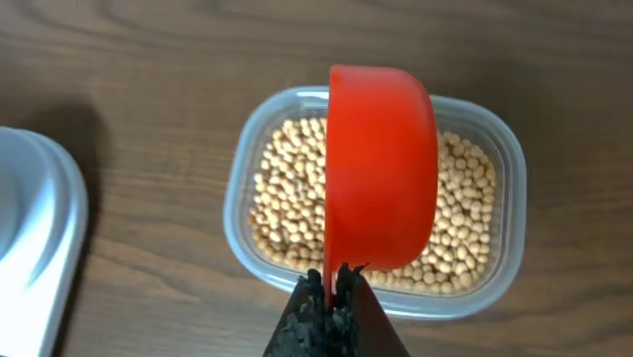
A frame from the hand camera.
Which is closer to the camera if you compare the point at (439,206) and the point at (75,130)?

the point at (439,206)

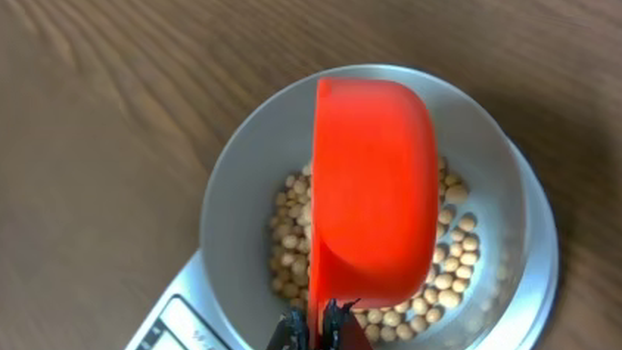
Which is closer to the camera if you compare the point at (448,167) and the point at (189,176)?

the point at (448,167)

